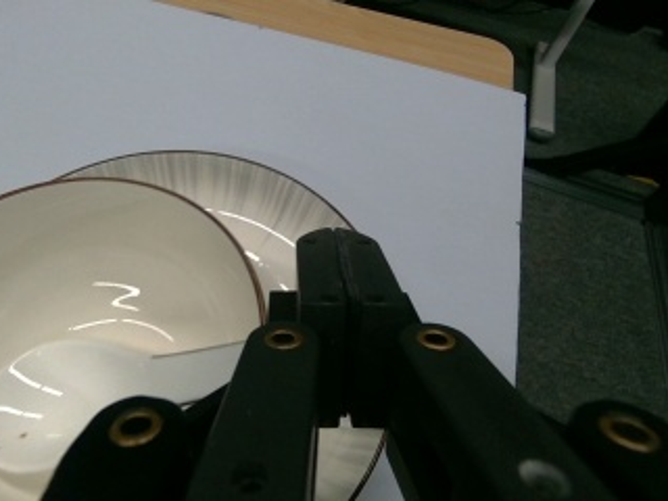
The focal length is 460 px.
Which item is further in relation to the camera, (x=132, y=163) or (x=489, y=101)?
(x=489, y=101)

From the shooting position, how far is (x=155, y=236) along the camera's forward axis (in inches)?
6.03

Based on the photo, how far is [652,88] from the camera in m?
1.618

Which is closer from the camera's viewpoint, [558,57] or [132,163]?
[132,163]

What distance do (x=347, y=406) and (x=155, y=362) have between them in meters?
0.112

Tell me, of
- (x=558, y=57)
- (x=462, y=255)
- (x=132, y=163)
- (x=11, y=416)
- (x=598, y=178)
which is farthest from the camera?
(x=558, y=57)

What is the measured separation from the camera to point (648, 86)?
1.620 meters

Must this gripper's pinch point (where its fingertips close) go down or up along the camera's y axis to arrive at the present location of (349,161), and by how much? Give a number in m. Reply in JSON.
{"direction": "up", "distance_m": 0.059}

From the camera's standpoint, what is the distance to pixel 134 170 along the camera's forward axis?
20.3cm

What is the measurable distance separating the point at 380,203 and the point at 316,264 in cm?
16.7

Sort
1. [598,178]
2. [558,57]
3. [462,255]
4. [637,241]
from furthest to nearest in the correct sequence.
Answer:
[558,57] > [598,178] > [637,241] > [462,255]

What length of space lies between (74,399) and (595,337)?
3.588 feet

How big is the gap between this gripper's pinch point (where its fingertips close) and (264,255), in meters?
0.103

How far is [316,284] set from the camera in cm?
8.8

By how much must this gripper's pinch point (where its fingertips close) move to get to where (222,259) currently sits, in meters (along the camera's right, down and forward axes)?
(-0.035, -0.003, 0.032)

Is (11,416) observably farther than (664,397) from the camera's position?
No

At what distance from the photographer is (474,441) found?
5.4 cm

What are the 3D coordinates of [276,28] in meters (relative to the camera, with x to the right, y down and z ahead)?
(-0.048, -0.183, 0.370)

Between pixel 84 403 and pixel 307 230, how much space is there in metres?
0.116

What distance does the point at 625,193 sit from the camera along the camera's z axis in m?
1.278

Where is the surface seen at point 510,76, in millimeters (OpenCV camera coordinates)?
(142, -142, 381)

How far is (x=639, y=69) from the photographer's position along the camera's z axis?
5.484ft

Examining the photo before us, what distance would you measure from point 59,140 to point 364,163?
178mm

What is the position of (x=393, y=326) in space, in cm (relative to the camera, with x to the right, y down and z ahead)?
(1.0, 1.3, 8.1)

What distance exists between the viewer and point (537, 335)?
3.301 feet

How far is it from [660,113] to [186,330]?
1.269 metres

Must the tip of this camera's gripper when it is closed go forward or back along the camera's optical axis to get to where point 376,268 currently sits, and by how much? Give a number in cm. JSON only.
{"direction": "back", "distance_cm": 1.8}
